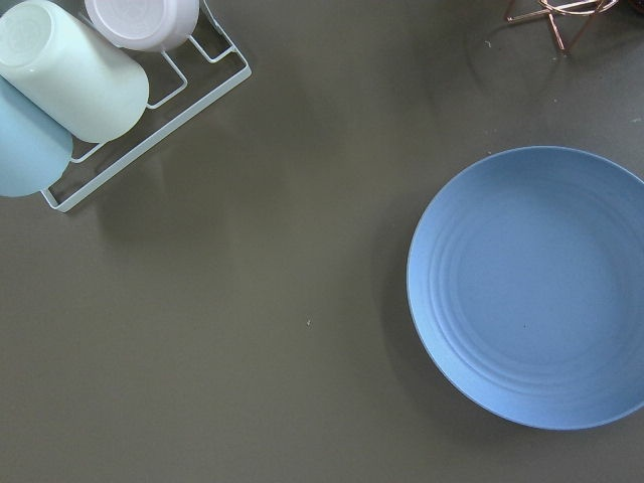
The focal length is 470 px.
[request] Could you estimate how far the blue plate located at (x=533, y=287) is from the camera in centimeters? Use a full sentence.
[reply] The distance between the lens and the blue plate located at (x=533, y=287) is 39.6 cm.
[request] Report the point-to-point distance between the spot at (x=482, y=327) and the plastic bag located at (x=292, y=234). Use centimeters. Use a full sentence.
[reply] I can't tell, because I don't see any plastic bag.
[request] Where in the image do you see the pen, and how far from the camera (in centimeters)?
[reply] I can't answer that: there isn't a pen in the photo.
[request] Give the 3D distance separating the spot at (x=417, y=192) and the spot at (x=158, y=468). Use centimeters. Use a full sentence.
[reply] In the real scene, the spot at (x=417, y=192) and the spot at (x=158, y=468) are separated by 32.9 cm, point to point.
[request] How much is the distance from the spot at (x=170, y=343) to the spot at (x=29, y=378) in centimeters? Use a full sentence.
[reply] The estimated distance from the spot at (x=29, y=378) to the spot at (x=170, y=343) is 13.5 cm.
